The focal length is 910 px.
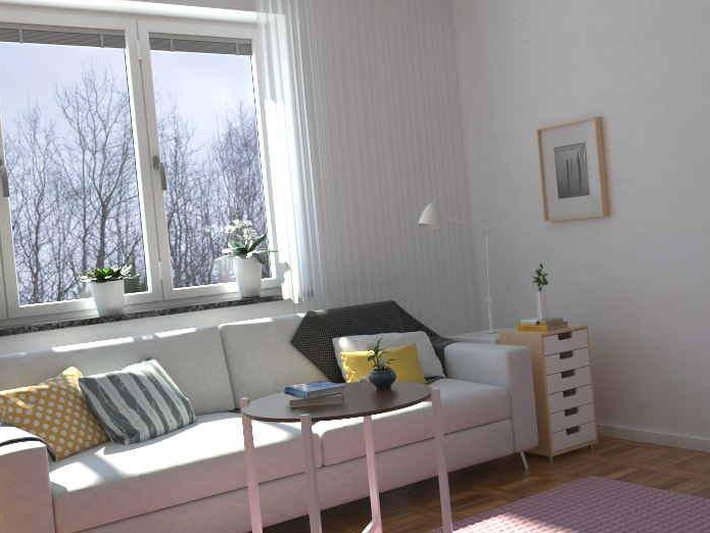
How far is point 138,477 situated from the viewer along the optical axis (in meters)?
3.26

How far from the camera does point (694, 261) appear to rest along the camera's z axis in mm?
4324

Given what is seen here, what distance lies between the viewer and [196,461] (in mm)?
3386

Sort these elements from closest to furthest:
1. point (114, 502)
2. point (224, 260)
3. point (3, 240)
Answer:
point (114, 502), point (3, 240), point (224, 260)

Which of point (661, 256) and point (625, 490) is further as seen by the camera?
point (661, 256)

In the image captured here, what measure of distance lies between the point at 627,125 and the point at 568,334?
113cm

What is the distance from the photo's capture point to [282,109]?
4852 mm

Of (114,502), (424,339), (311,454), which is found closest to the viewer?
(311,454)

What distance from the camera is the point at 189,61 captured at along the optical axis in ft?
16.1

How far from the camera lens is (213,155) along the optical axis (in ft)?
16.3

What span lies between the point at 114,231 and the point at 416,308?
5.73 ft

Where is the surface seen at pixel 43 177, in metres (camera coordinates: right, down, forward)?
(-1.50, -0.43, 4.47)

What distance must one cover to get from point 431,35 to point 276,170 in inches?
53.8

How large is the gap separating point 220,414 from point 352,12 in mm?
2377

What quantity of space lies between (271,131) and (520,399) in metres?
1.90

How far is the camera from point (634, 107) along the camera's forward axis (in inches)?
178

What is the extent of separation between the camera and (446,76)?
5.46 m

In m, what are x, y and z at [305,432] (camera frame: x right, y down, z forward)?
(-0.14, 0.48, 2.64)

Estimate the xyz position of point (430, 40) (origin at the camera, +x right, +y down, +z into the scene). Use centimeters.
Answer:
(45, -136, 540)

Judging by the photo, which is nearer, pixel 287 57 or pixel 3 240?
pixel 3 240

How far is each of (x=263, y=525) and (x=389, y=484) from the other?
0.60m

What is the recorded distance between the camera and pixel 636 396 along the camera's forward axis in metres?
4.69

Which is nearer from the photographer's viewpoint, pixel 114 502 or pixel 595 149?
pixel 114 502
